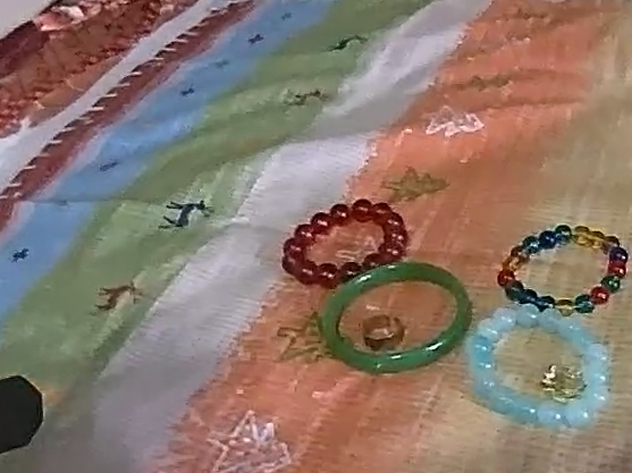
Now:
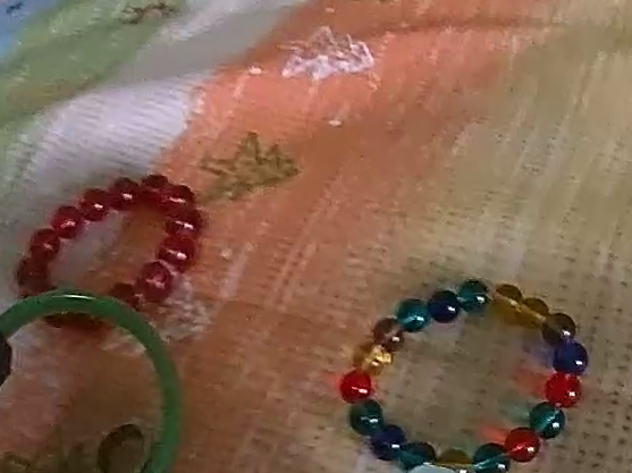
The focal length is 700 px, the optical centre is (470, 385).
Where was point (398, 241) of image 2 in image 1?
[517, 213]
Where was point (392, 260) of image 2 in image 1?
[514, 222]
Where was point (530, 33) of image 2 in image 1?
[577, 106]
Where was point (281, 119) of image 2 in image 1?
[429, 159]
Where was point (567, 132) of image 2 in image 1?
[605, 158]
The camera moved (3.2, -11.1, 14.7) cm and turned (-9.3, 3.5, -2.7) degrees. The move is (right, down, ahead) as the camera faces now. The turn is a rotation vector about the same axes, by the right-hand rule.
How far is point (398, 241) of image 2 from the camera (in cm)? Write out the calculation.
Match in image 1: (517, 213)
Lens distortion: small
Without the rotation = (517, 213) rotated by (9.3, -3.5, 2.7) degrees = (487, 89)
Disparity in y = 89 - 241 = -152 px
Pixels from centre = 89 - 385 = -296 px
Depth = (focal length * move down - pixels from centre * move ahead) / disparity = (700 * (-11.1) - (-296) * 14.7) / (-152) = (-7770 - (-4351.2)) / (-152) = -3418.8 / (-152) = 22.5 cm
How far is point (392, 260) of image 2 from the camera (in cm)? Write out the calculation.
Match in image 1: (514, 222)
Lens distortion: small
Without the rotation = (514, 222) rotated by (9.3, -3.5, 2.7) degrees = (483, 98)
Disparity in y = 98 - 260 = -162 px
Pixels from centre = 98 - 385 = -287 px
Depth = (focal length * move down - pixels from centre * move ahead) / disparity = (700 * (-11.1) - (-287) * 14.7) / (-162) = (-7770 - (-4218.9)) / (-162) = -3551.1 / (-162) = 21.9 cm
